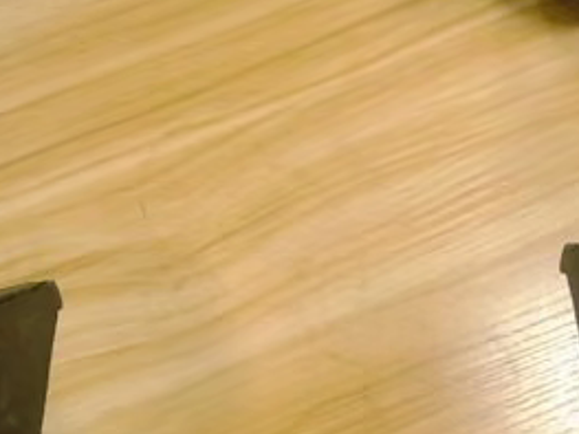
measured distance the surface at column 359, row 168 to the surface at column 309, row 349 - 0.076 m
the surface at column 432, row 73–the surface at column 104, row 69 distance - 0.134 m
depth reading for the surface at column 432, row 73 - 0.283 m
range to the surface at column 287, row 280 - 0.261 m
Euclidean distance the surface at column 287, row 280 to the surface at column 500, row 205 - 0.092 m
